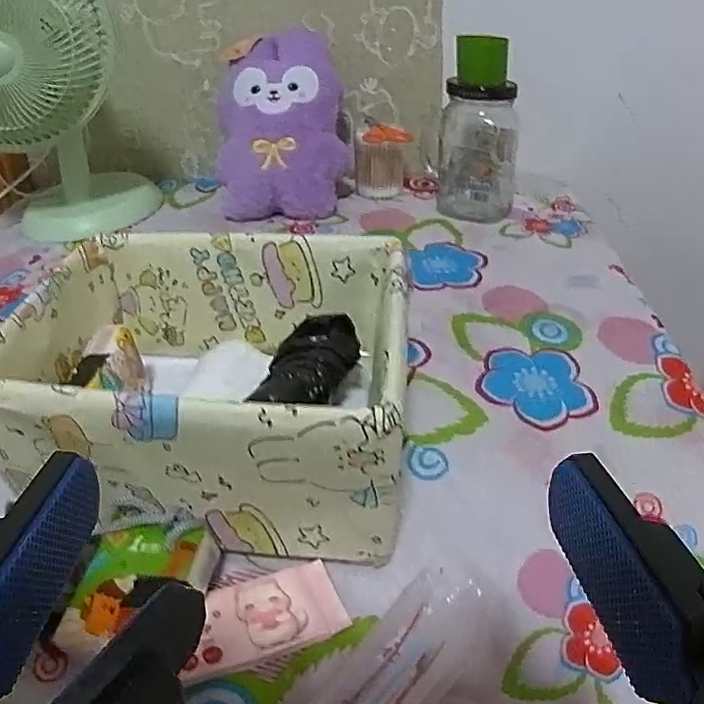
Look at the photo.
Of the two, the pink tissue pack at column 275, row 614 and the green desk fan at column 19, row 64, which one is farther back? the green desk fan
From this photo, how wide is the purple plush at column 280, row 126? ~0.130 meters
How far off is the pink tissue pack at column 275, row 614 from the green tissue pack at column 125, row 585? ~0.065 meters
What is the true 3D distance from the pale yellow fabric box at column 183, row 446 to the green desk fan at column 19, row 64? ~0.429 meters
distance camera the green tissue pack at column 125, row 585 ~0.220 meters
